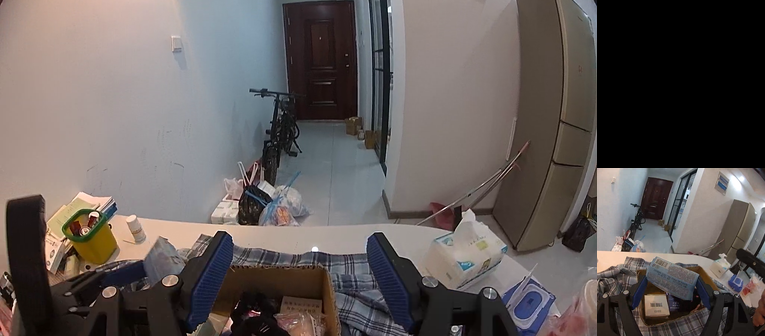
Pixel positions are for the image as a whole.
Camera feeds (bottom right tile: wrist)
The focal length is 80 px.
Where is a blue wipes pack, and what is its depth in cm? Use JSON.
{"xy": [735, 282], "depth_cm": 34.3}
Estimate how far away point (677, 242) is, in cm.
162.5
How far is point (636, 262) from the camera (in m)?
0.318
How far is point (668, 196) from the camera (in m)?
2.981
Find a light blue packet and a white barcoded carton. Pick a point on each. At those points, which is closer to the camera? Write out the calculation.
Light blue packet: at (671, 278), depth ≈ 10.4 cm
White barcoded carton: at (656, 306), depth ≈ 13.9 cm
Comparison: 10.4 < 13.9
Closer: light blue packet
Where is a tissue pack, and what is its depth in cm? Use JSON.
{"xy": [719, 267], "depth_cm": 37.3}
